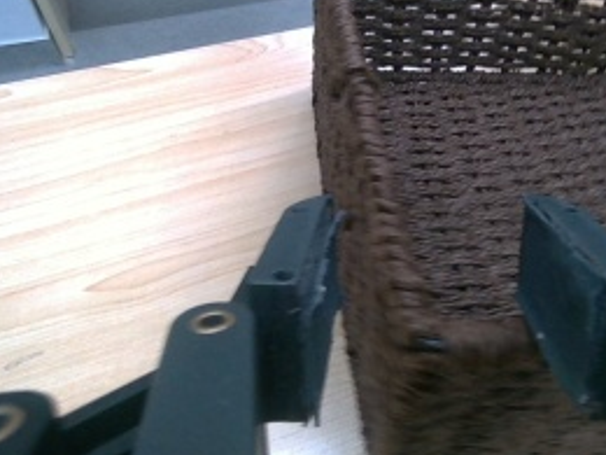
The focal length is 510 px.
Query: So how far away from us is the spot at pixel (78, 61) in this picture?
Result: 137.2 cm
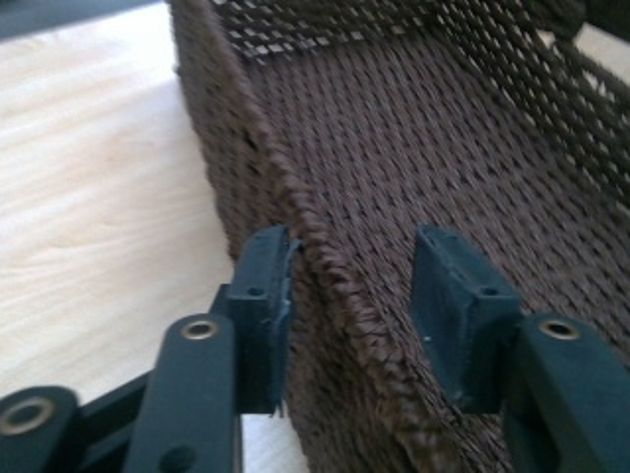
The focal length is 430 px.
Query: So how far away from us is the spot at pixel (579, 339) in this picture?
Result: 6.8 cm
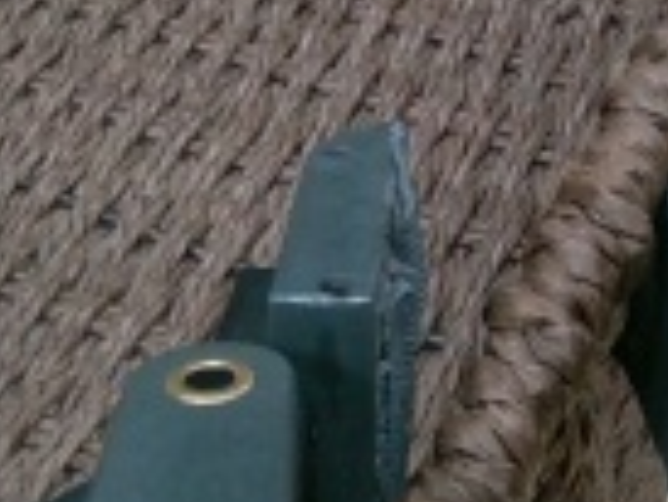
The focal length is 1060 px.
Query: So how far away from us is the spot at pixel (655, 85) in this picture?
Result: 8.9 cm
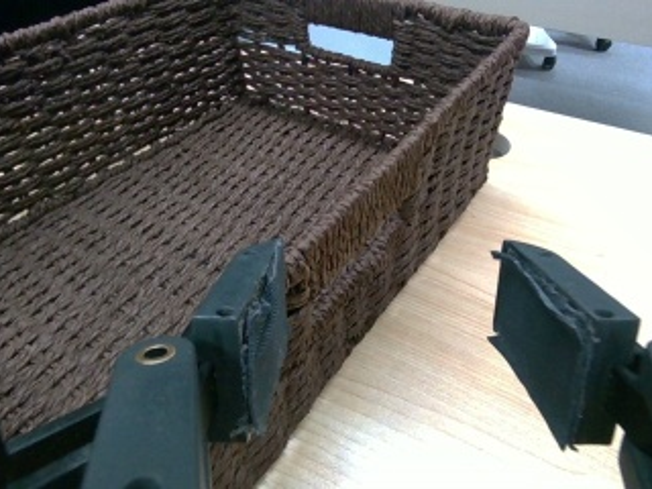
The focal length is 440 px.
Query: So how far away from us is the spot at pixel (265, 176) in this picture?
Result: 35.5 cm
